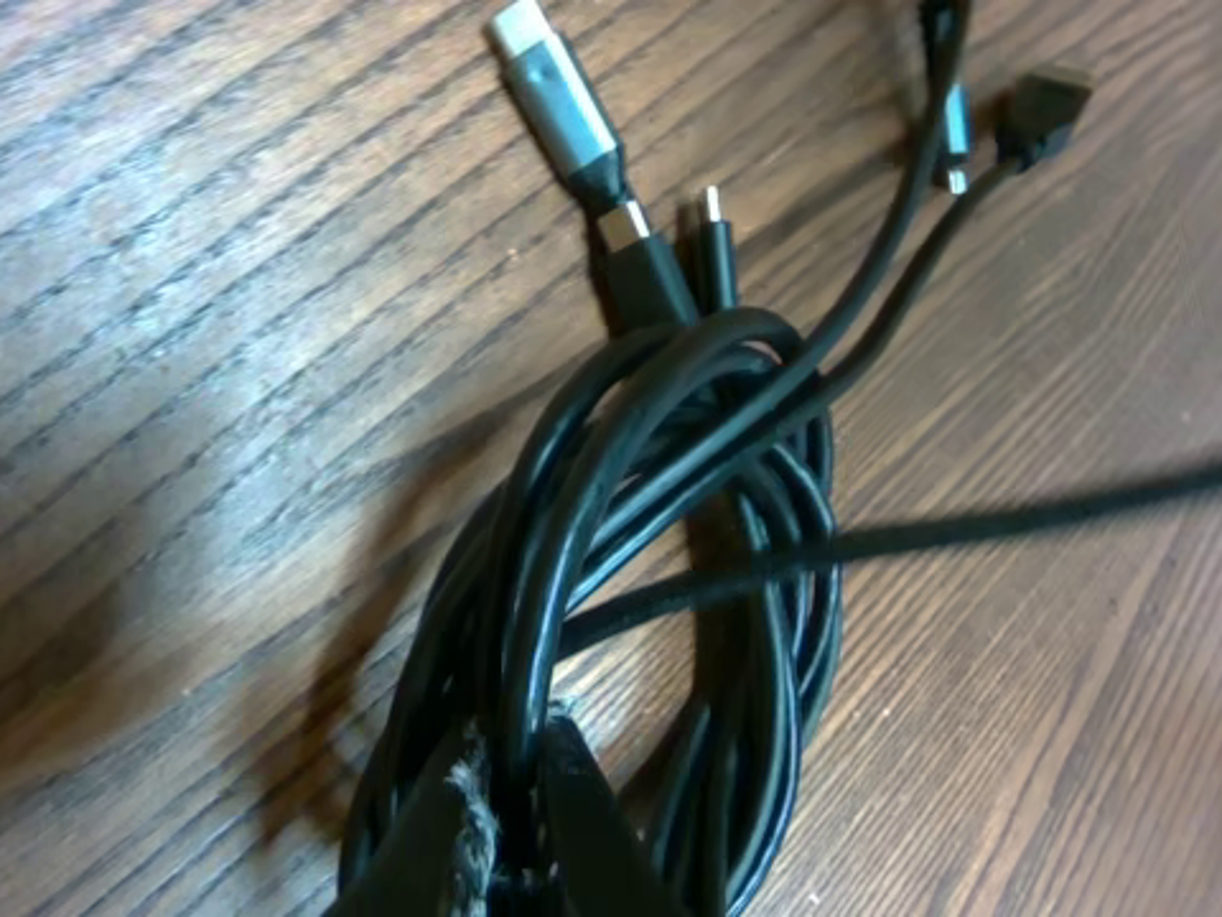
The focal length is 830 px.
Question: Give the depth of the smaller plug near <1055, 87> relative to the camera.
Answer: 19.8 cm from the camera.

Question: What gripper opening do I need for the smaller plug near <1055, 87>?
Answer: Maybe 1.6 cm.

